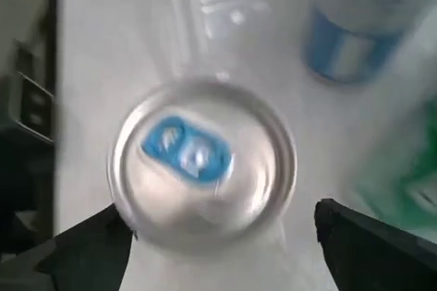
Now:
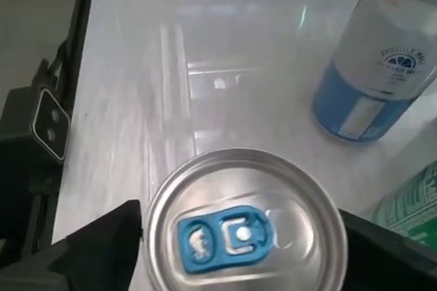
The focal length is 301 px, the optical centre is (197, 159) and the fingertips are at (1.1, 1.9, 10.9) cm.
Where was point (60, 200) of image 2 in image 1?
[57, 177]
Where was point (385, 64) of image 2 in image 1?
out of view
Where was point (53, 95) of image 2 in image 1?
[34, 77]
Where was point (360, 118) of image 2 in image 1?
[349, 58]
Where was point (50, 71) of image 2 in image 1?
[29, 53]
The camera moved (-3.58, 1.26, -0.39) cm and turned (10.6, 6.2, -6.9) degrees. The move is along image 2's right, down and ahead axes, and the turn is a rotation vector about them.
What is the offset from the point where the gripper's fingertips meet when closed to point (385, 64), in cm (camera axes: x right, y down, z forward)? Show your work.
Match in image 1: out of view, so can't triangulate
Depth by eye ≈ 17.3 cm
Right of the camera ≈ 11.0 cm
Down from the camera ≈ -5.6 cm
Offset = (right, down, depth) - fingertips = (11.0, -5.6, 17.3) - (1.1, 1.9, 10.9) = (9.9, -7.5, 6.4) cm
Between the fingers? no
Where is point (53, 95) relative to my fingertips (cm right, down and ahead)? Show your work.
Match in image 1: (34, 77)
Lens distortion: small
With the camera's turn undone = (34, 77) rotated by (-10.6, -6.2, 6.9) degrees = (5, 110)
Disparity in x = 5 - 53 = -48 px
Pixels from centre = 5 - 197 = -192 px
Depth = (focal length * move right - pixels from centre * move ahead) / disparity = (301 * (-3.58) - (-192) * (-0.39)) / (-48) = (-1077.58 - 74.88) / (-48) = -1152.46 / (-48) = 24.0 cm
Right of the camera ≈ -11.6 cm
Down from the camera ≈ -5.2 cm
Offset = (right, down, depth) - fingertips = (-11.6, -5.2, 24.0) - (1.1, 1.9, 10.9) = (-12.7, -7.1, 13.1) cm
Between the fingers? no
